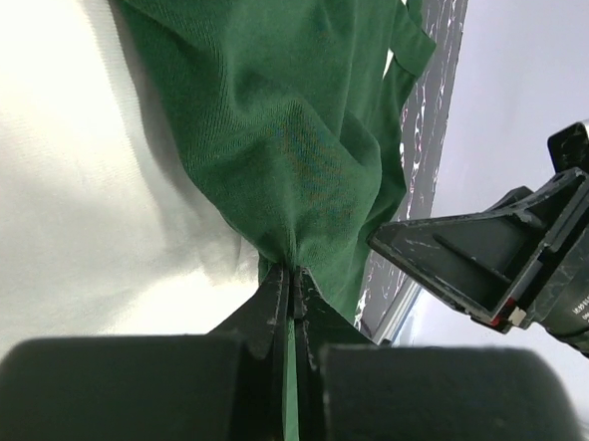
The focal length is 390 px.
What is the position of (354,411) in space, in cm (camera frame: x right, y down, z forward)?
(0.5, 1.6, 3.2)

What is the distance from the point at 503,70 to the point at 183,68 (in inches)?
19.06

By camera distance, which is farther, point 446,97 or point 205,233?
point 446,97

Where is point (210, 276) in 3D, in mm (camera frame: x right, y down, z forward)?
(-34, 23, 157)

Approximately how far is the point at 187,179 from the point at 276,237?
3.8cm

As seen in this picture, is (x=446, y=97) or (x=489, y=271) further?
(x=446, y=97)

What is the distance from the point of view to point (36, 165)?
0.091 m

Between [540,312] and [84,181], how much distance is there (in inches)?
8.98

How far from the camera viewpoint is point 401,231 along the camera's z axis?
0.762 feet

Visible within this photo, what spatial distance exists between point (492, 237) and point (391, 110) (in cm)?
11.8

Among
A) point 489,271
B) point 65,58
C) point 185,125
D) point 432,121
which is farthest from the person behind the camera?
point 432,121

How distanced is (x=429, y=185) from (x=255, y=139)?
0.413 meters

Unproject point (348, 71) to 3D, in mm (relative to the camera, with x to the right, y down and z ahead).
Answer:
(24, -67, 175)

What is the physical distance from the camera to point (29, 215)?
92 mm

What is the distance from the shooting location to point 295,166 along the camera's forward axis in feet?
0.492

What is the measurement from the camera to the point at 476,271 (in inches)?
8.83

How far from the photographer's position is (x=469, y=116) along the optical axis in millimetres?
518

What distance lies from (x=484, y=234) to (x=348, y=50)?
13.3cm

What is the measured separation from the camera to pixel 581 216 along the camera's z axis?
0.215 meters

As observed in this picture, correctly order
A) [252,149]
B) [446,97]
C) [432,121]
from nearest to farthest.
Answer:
[252,149] → [432,121] → [446,97]

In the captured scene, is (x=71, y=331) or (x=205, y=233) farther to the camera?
(x=205, y=233)

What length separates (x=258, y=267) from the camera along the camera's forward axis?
7.20 inches

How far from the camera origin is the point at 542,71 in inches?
17.83
